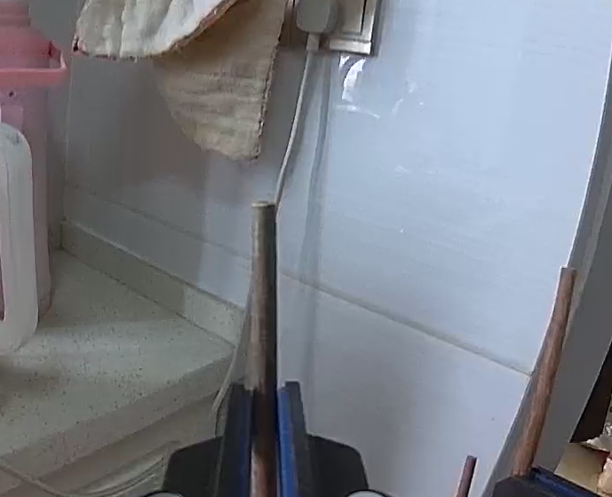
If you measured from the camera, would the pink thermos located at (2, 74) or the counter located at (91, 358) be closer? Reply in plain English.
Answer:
In the comparison between the pink thermos located at (2, 74) and the counter located at (91, 358), the closer to the camera is the pink thermos.
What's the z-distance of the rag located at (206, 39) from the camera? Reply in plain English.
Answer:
The camera is separated from the rag located at (206, 39) by 0.456 m.
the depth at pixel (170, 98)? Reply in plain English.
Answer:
Pixel (170, 98) appears at a camera distance of 0.496 m.
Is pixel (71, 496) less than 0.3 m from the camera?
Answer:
No
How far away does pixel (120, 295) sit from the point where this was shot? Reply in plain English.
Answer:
The estimated depth of pixel (120, 295) from the camera is 0.652 m.
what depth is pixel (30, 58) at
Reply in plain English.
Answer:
The camera depth at pixel (30, 58) is 0.463 m.
